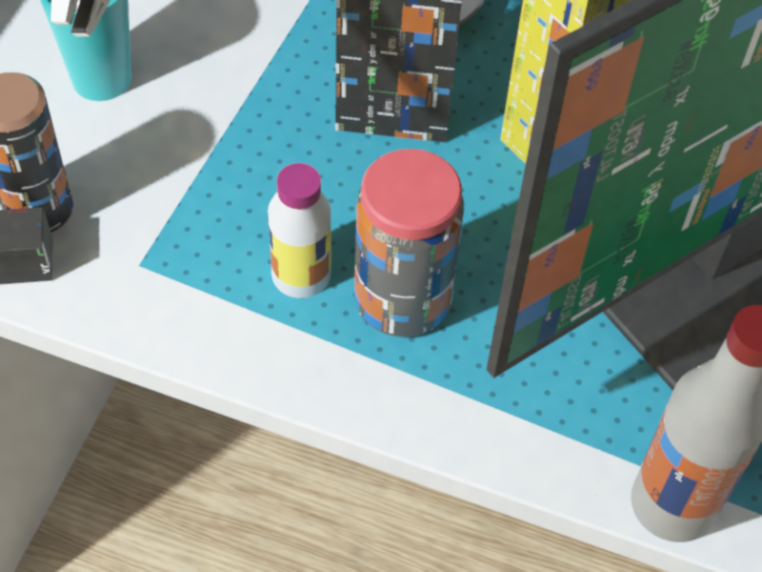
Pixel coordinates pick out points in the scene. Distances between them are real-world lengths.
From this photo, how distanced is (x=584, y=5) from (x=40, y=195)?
41.1 cm

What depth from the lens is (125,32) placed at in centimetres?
110.1

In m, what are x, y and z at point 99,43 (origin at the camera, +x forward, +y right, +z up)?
(1.084, -0.215, 0.185)

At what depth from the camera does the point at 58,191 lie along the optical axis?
1046mm

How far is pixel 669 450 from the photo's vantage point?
877 millimetres

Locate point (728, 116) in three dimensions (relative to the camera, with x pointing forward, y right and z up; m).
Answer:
(0.824, 0.201, 0.098)

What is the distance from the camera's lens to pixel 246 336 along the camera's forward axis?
3.396ft

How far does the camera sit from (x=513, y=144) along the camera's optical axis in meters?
1.13

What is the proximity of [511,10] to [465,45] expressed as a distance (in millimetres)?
58

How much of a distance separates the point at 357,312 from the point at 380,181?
0.14 m

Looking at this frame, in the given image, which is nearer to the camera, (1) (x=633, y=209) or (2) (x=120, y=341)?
(1) (x=633, y=209)

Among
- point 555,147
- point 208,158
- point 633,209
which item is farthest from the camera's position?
point 208,158

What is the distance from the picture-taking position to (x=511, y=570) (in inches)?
71.32

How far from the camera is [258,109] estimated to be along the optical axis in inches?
45.25

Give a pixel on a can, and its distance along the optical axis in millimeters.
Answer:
[30,152], 992 millimeters

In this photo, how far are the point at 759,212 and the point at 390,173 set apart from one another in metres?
0.26

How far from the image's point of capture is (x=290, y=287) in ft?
3.42

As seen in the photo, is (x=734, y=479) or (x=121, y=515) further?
(x=121, y=515)
